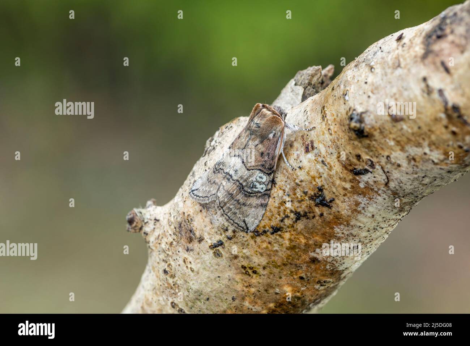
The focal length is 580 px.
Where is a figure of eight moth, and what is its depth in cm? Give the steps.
Position in the image: (246, 171)
Edges: (217, 223), (280, 106)
Size in the image = √((280 − 217)² + (223 − 106)²) = 133 px
Physical size ≈ 1.9 cm
Depth = focal length × physical size / size in the image = 580 × 1.9 / 133 = 8.3 cm
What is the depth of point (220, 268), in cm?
8.7
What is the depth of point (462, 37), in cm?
6.2
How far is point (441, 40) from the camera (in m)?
0.063
